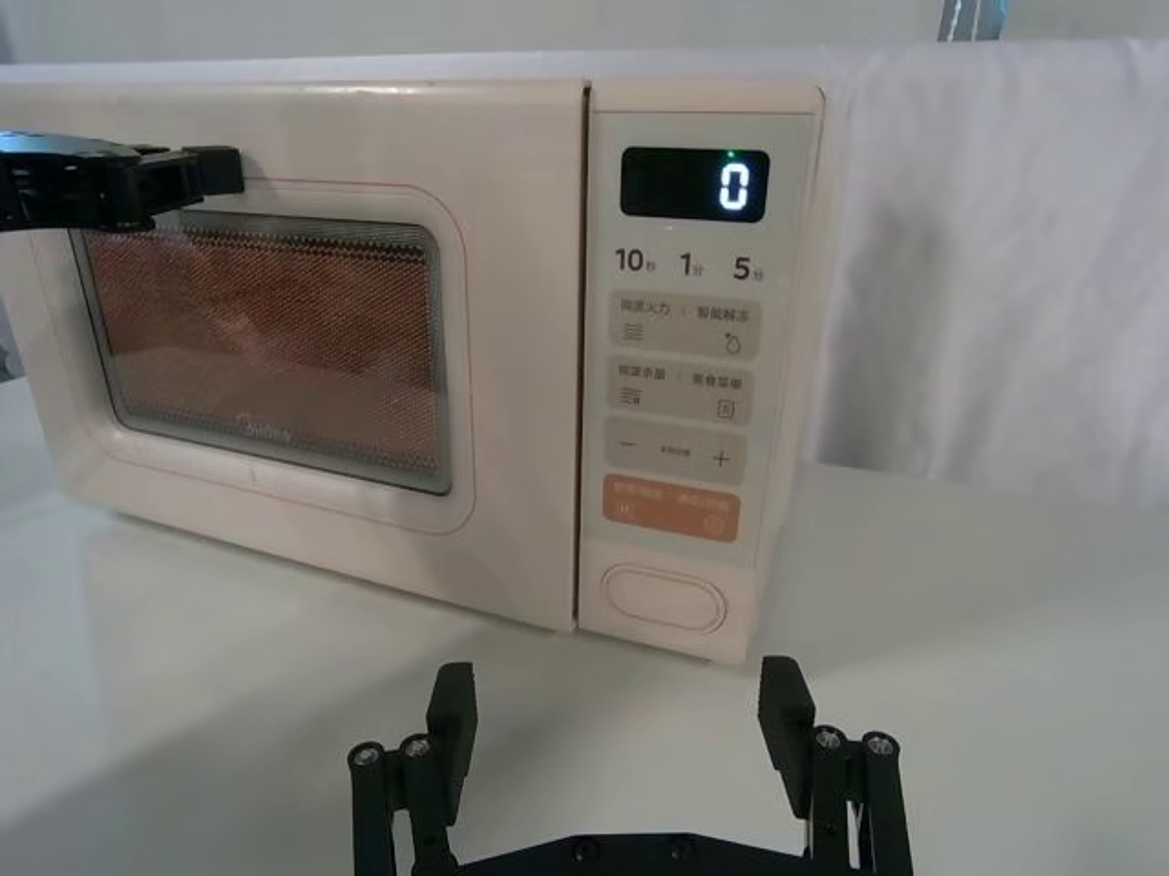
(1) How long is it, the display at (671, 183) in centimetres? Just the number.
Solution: 5.2
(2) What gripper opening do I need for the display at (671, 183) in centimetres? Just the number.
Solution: 2.3
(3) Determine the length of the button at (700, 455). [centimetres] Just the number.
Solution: 5.8
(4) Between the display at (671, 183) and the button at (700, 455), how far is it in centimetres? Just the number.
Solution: 10.6
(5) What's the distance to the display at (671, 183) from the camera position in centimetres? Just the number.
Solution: 25.9
